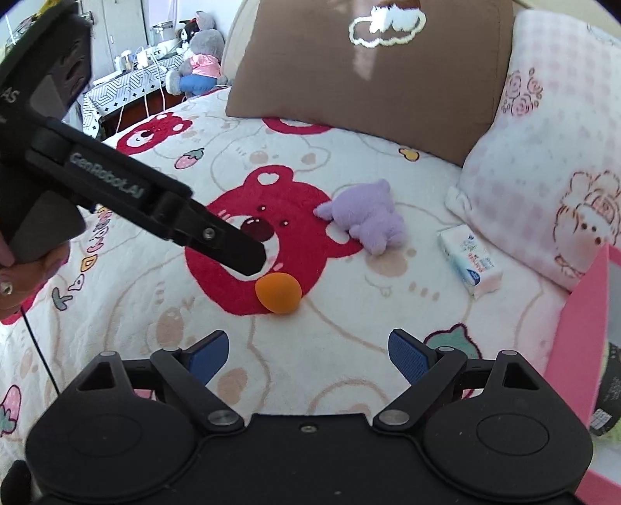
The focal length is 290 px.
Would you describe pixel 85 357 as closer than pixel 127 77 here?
Yes

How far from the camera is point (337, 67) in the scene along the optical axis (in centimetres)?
42.6

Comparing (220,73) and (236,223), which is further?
(220,73)

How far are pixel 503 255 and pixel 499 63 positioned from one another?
27.0 cm

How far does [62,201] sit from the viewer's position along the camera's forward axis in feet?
0.324

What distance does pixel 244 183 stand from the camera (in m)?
0.447

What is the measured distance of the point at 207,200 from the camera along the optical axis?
42.8cm

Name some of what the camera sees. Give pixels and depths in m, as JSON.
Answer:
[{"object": "brown pillow", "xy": [373, 78], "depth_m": 0.395}]

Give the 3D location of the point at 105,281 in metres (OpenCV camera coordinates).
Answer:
(-0.276, 0.016, 0.327)

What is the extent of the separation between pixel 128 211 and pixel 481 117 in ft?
1.442

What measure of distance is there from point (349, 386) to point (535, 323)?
20.7 cm

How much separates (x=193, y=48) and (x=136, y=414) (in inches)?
55.53

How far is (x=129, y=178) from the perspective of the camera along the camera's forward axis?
75 mm

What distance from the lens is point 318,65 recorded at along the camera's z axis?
448mm

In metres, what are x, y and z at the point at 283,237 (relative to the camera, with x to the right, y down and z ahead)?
(-0.029, -0.039, 0.354)

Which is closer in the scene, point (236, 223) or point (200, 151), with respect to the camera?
point (236, 223)

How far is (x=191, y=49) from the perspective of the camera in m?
0.933

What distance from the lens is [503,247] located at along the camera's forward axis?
0.286m
